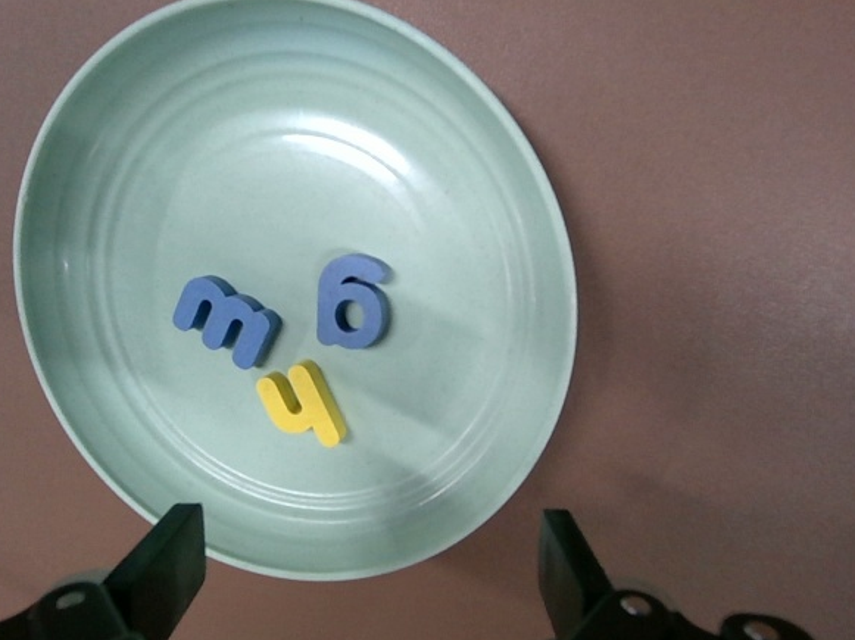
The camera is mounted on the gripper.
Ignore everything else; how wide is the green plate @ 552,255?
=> 19.5 centimetres.
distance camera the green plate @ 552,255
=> 16.7 centimetres.
